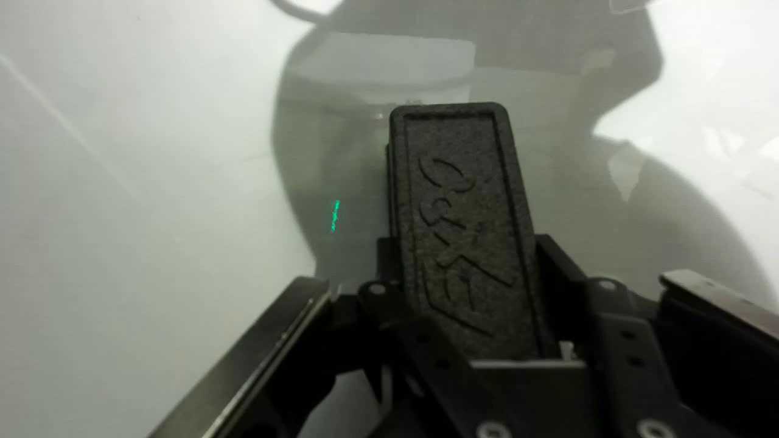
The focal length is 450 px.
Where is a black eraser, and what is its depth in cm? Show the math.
Location: (465, 229)
Edge pixels: (398, 248), (531, 221)
Size in pixels = √((531 − 398)² + (248 − 221)²) = 136 px
Real size ≈ 4.8 cm
Depth = focal length × real size / size in pixels = 450 × 4.8 / 136 = 15.9 cm
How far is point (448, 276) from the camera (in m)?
0.15
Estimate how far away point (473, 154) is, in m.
0.17
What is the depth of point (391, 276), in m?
0.14
